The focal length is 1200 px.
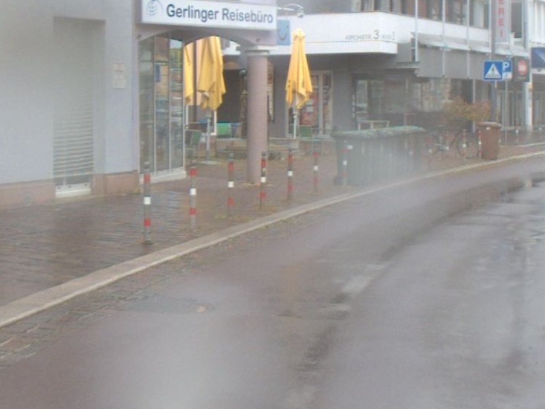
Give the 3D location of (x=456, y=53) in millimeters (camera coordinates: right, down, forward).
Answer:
(7242, -5670, 47661)

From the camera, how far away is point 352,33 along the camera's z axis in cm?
4299

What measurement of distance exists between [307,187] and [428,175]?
595 centimetres

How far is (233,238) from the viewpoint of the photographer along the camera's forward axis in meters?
15.0

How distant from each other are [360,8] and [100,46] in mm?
23839

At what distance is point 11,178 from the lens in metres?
17.7

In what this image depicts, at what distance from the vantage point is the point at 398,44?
1728 inches

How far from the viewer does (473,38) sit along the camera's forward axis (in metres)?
51.9

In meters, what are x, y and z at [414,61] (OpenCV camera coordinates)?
(5.13, -4.95, 43.73)

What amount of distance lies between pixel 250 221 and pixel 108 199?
162 inches

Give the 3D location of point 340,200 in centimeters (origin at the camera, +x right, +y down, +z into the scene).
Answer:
(118, -7, 2138)

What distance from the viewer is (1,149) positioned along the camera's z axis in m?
17.6

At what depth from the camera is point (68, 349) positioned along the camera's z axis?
7809 mm

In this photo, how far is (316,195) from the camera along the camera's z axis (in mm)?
21652

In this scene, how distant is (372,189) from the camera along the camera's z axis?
2361cm

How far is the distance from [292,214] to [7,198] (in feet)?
14.0

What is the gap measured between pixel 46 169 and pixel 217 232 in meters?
4.50

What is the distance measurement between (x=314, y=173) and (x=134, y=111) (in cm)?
741
